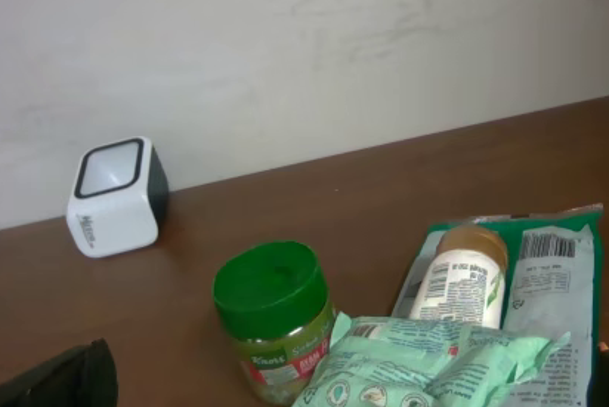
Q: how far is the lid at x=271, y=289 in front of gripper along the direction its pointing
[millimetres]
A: around 152 millimeters
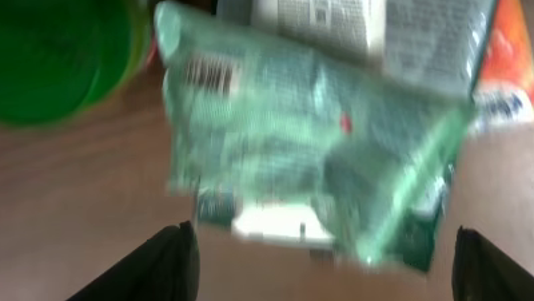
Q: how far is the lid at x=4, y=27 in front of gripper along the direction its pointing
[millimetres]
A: around 65 millimeters
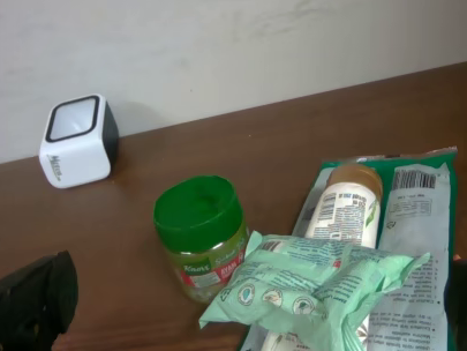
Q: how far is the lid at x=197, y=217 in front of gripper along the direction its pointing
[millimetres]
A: around 148 millimeters
